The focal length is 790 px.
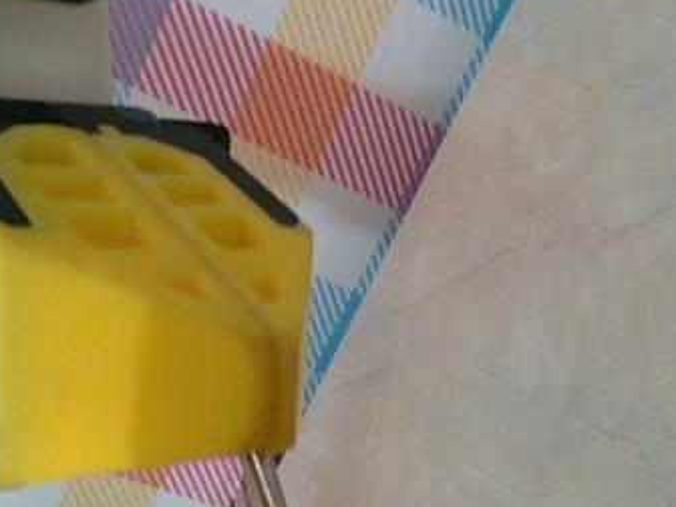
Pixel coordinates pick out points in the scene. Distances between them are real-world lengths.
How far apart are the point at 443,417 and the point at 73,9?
1.312 ft

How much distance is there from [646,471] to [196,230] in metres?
0.28

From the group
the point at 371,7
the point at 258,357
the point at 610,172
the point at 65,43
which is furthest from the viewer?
the point at 371,7

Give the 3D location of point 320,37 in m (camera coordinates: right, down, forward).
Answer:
(-0.016, -0.188, 0.695)

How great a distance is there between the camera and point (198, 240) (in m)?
0.11

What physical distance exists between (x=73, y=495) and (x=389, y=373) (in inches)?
14.51

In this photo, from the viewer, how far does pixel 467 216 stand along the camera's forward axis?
58.0 cm

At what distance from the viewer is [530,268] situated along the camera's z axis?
47.7 cm

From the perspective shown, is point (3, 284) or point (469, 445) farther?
point (469, 445)

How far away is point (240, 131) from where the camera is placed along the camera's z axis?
27.49 inches

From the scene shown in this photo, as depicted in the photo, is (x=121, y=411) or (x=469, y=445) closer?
(x=121, y=411)

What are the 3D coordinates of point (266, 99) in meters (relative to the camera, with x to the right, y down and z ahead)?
(-0.063, -0.135, 0.697)

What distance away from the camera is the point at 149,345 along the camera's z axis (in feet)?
0.30

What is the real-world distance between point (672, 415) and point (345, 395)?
0.35 m

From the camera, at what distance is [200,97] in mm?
683

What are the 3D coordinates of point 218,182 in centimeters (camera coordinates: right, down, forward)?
(-2.0, -1.2, 12.9)

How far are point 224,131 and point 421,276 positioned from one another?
0.44 m

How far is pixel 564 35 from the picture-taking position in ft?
1.83

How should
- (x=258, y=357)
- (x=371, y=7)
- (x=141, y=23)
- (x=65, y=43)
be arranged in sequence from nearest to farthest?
(x=258, y=357) → (x=65, y=43) → (x=141, y=23) → (x=371, y=7)

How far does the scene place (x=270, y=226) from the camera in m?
0.12

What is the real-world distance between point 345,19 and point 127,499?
50.2 centimetres

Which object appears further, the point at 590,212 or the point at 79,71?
the point at 590,212

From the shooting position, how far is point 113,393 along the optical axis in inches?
3.61
